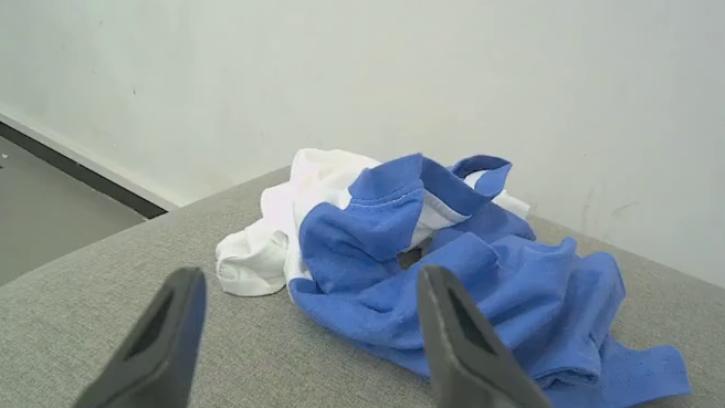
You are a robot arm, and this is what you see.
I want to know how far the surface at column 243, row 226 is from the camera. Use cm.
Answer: The z-distance from the camera to the surface at column 243, row 226 is 42 centimetres.
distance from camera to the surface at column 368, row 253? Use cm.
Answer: The surface at column 368, row 253 lies at roughly 32 centimetres from the camera.
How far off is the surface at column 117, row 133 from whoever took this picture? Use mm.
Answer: Looking through the camera, the surface at column 117, row 133 is about 1151 millimetres away.
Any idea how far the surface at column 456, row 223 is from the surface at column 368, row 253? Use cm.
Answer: The distance from the surface at column 456, row 223 to the surface at column 368, row 253 is 9 centimetres.
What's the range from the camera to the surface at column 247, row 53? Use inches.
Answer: The surface at column 247, row 53 appears at a camera distance of 35 inches.
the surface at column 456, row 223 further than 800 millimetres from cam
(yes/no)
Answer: No.
